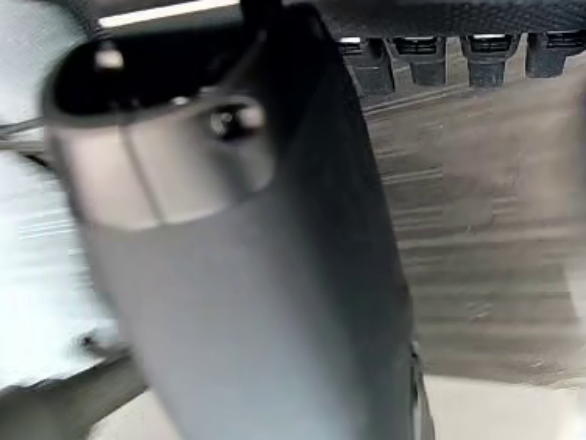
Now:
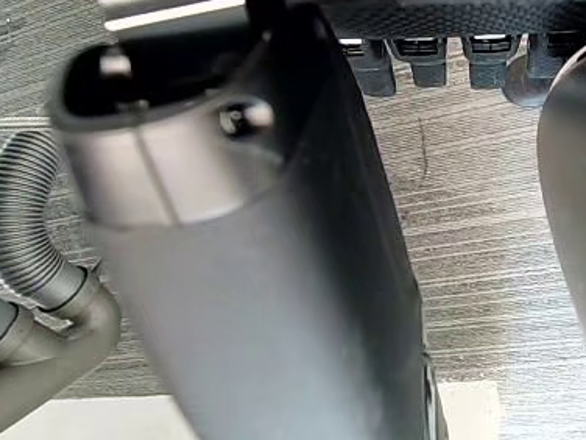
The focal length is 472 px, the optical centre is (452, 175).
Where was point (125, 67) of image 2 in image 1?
on the gripper
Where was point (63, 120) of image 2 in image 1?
on the gripper
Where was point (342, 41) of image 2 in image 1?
on the gripper
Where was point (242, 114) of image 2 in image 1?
on the gripper
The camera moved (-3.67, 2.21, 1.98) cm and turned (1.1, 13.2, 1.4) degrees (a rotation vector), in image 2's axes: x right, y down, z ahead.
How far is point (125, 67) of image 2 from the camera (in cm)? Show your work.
Match in image 1: it moves with the camera, so can't triangulate
Depth ≈ 5.4 cm
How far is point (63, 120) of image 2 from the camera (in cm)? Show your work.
Match in image 1: it moves with the camera, so can't triangulate
Depth ≈ 4.6 cm
